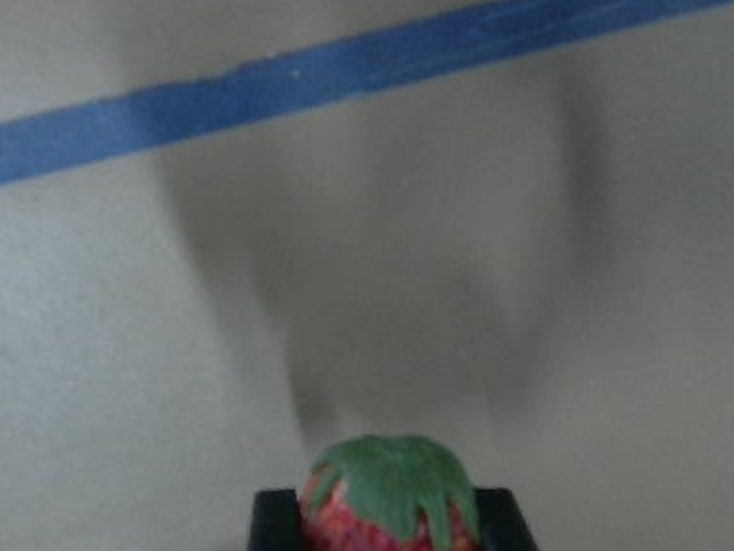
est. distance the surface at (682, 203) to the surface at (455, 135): 0.045 metres
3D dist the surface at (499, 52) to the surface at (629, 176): 0.034 metres
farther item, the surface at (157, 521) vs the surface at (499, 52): The surface at (157, 521)
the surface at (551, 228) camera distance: 0.162 metres
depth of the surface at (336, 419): 0.172 metres
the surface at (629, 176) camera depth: 0.160 metres
